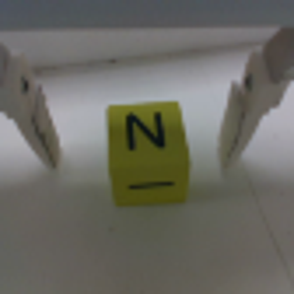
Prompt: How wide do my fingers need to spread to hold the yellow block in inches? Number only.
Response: 1.2

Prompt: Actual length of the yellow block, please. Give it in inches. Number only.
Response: 1.7

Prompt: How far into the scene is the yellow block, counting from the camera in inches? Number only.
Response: 5.9

